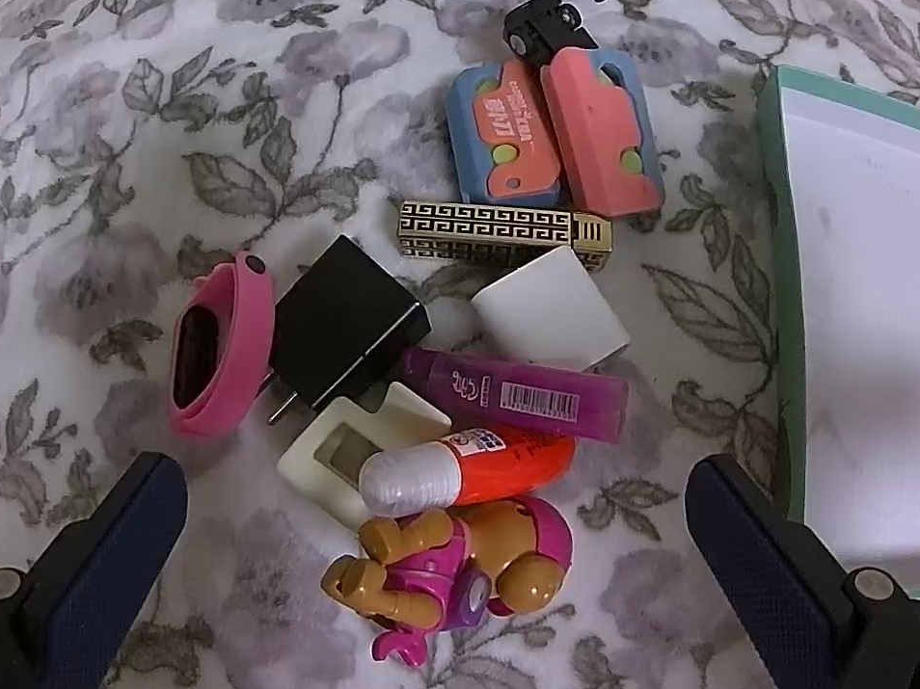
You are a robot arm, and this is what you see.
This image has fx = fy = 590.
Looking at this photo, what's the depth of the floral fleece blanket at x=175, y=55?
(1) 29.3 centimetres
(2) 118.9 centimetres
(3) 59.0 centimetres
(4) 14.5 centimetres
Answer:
1
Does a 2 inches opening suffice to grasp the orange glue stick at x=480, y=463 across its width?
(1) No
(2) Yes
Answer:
2
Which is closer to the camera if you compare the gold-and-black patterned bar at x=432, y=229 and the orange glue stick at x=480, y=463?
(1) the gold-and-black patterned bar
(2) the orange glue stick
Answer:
2
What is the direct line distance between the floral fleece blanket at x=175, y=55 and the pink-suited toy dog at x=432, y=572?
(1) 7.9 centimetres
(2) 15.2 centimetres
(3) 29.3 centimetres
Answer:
3
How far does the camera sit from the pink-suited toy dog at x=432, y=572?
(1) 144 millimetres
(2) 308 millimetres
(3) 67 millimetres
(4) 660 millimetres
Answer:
1
